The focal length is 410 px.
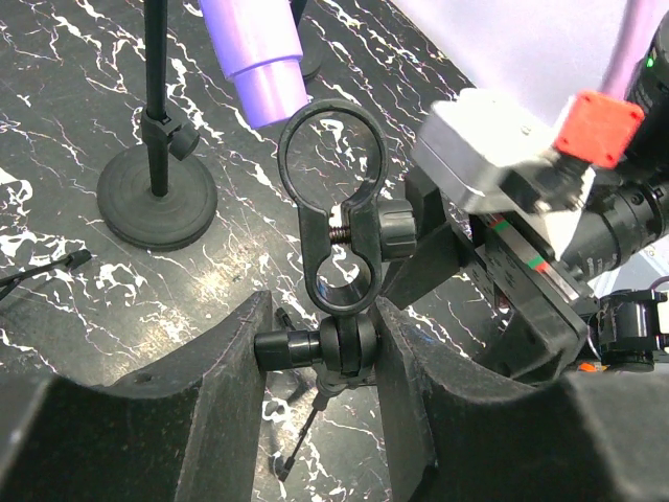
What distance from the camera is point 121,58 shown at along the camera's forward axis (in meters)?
0.45

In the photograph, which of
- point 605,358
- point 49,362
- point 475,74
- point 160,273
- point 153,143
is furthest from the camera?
point 475,74

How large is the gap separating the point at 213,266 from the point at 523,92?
55.0 cm

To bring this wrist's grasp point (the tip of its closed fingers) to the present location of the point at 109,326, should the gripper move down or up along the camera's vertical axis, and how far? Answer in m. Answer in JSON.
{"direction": "down", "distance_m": 0.049}

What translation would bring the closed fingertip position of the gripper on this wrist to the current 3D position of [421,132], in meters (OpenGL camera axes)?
(0.039, 0.066, -0.012)

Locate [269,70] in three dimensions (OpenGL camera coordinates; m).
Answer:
(-0.021, 0.066, -0.145)

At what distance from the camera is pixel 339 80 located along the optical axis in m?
0.56

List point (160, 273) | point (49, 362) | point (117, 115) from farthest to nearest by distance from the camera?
point (117, 115), point (160, 273), point (49, 362)

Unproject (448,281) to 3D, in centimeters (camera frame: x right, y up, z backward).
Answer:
(15.7, -3.5, -52.5)

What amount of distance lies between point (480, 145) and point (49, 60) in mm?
477

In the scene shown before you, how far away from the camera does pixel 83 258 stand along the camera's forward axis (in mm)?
380

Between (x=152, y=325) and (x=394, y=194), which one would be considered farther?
(x=394, y=194)

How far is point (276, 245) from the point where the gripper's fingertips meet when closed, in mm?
313

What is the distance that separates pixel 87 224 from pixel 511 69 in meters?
0.63

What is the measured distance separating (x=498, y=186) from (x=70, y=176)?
0.41 meters

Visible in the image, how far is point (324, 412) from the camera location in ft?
1.38

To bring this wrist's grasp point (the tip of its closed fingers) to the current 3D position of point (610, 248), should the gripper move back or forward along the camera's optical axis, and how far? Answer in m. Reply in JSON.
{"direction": "forward", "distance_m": 0.050}

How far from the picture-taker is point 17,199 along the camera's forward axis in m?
0.38

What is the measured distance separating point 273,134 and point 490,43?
386mm

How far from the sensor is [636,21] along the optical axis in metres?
0.12

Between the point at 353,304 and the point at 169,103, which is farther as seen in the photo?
the point at 169,103

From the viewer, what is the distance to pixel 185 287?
40.9 centimetres

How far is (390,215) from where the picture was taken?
4.39 inches

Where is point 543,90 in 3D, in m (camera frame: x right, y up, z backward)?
(0.333, 0.252, -0.623)

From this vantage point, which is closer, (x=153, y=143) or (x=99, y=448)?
(x=99, y=448)

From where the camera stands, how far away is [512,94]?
25.76 inches

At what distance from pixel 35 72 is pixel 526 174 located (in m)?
0.49
